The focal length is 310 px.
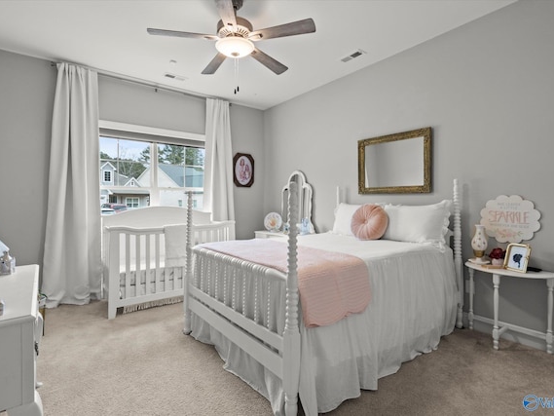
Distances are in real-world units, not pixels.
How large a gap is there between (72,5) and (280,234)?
2998mm

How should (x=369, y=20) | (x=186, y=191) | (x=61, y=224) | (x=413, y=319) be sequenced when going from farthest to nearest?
(x=186, y=191), (x=61, y=224), (x=369, y=20), (x=413, y=319)

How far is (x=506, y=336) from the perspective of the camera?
7.98ft

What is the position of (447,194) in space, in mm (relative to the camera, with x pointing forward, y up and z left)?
(2761, 121, -1507)

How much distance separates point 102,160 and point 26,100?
90 centimetres

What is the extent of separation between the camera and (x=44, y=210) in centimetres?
320

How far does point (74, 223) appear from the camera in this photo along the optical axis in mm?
3240

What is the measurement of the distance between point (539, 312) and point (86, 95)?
4.57 meters

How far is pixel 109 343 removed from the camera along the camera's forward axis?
2.34 meters

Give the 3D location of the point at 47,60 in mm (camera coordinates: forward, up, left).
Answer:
(3183, 1544, 2416)

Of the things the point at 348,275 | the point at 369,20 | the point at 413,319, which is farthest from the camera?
the point at 369,20

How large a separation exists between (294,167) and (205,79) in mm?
1642

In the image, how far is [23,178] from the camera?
121 inches

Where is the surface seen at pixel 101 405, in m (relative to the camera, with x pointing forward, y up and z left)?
(1.62, -1.05, 0.93)

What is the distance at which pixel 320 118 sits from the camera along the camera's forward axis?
13.1 ft

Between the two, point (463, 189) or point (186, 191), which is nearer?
point (463, 189)

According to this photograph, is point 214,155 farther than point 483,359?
Yes

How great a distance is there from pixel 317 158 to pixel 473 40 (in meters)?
1.98

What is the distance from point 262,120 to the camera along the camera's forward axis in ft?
16.2

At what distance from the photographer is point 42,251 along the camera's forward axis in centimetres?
318

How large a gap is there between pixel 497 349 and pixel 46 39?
451 centimetres

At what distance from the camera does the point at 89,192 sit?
338cm

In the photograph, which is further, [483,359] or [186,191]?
[186,191]
